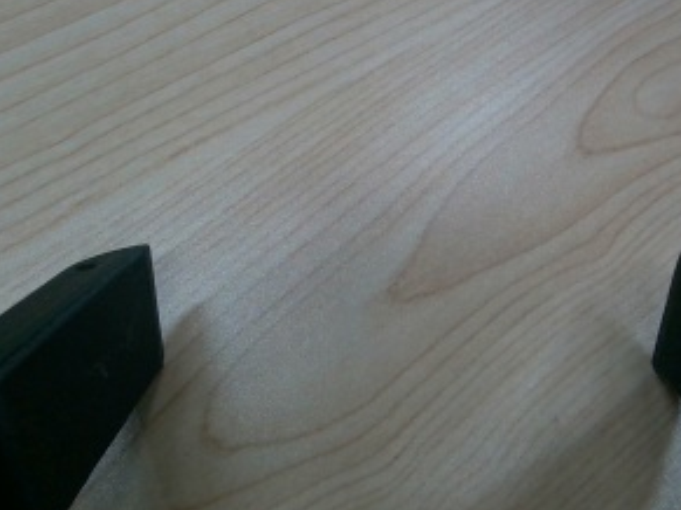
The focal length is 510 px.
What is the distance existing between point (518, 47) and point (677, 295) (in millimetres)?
78

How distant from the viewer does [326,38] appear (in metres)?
0.131

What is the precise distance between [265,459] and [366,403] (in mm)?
20

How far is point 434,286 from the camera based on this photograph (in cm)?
10.3

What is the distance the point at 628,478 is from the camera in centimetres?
8.7

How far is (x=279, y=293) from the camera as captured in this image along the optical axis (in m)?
0.104

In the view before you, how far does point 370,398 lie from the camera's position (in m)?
0.094

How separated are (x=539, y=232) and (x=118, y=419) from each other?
0.282 ft

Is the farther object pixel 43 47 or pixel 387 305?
pixel 43 47

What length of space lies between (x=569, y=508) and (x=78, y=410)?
0.079 metres

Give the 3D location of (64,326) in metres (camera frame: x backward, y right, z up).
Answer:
(-0.065, -0.035, -0.009)

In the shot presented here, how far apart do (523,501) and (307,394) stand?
42 millimetres

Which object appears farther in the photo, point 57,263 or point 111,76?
point 111,76

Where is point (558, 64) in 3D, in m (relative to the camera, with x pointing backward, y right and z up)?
(-0.125, 0.055, 0.048)

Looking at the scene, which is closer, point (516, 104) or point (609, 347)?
point (609, 347)

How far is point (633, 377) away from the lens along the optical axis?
94 mm

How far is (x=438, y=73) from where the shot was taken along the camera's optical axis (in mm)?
125

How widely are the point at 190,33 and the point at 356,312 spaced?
0.088 meters

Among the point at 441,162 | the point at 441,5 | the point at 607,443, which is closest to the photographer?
the point at 607,443

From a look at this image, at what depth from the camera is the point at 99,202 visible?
0.114m

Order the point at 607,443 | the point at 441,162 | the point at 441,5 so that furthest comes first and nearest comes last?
the point at 441,5
the point at 441,162
the point at 607,443

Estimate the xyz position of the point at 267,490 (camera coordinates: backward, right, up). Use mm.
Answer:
(-89, -13, -41)

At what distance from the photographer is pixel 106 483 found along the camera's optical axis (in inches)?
3.57
